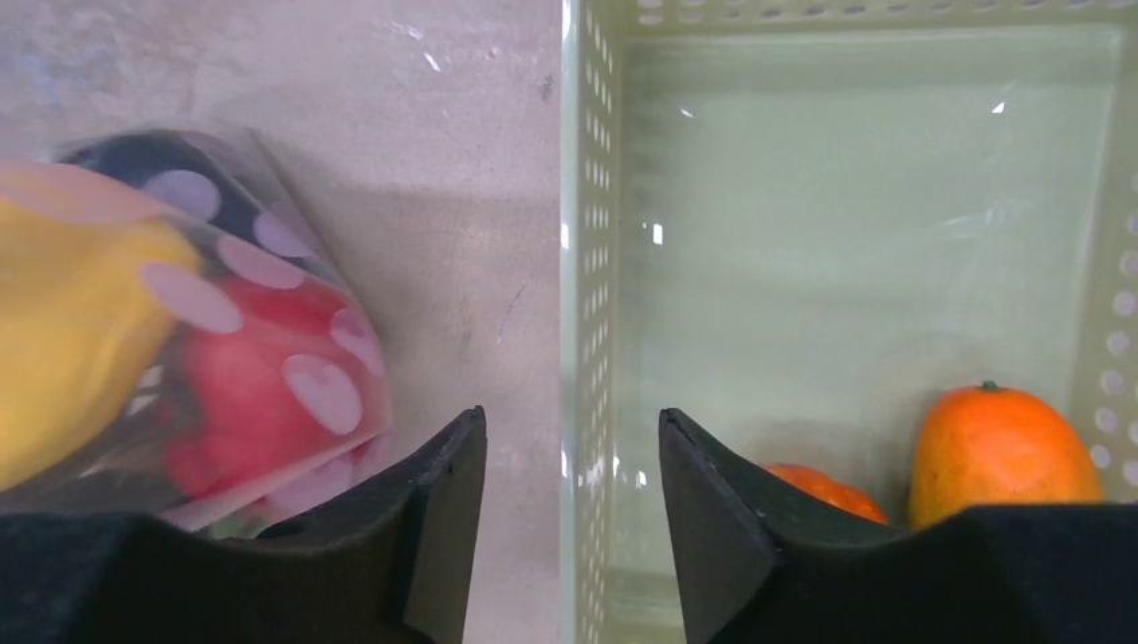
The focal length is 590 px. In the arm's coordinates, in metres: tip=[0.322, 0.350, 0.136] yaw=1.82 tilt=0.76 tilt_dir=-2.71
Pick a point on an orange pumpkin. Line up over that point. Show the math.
Orange pumpkin: pixel (1001, 452)
Where the gripper would land: (600, 392)
Error right in the image ≈ 0.138 m
Error up in the image ≈ -0.020 m
Image right, in the arm's axes = (cos(yaw), sin(yaw)) = (cos(1.82), sin(1.82)) = (-0.247, 0.969)
Image up, in the arm's axes = (-sin(yaw), cos(yaw)) = (-0.969, -0.247)
Move = error right × image right + error up × image up = 0.138 × (-0.247, 0.969) + (-0.020) × (-0.969, -0.247) = (-0.015, 0.139) m
New position = tip + move = (0.322, 0.350) + (-0.015, 0.139) = (0.307, 0.489) m
Length of the move = √((-0.015)² + 0.139²) = 0.140 m
Lined up already (within 0.02 m)? 0.140 ≥ 0.02, so no
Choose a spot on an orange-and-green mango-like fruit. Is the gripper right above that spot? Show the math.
Orange-and-green mango-like fruit: pixel (85, 321)
Where the gripper would land: (600, 392)
Error right in the image ≈ -0.123 m
Error up in the image ≈ 0.028 m
Image right, in the arm's axes = (cos(yaw), sin(yaw)) = (cos(1.82), sin(1.82)) = (-0.247, 0.969)
Image up, in the arm's axes = (-sin(yaw), cos(yaw)) = (-0.969, -0.247)
Move = error right × image right + error up × image up = -0.123 × (-0.247, 0.969) + 0.028 × (-0.969, -0.247) = (0.003, -0.126) m
New position = tip + move = (0.322, 0.350) + (0.003, -0.126) = (0.325, 0.224) m
Length of the move = √(0.003² + (-0.126)²) = 0.126 m
Lined up (within 0.02 m)? 0.126 ≥ 0.02, so no
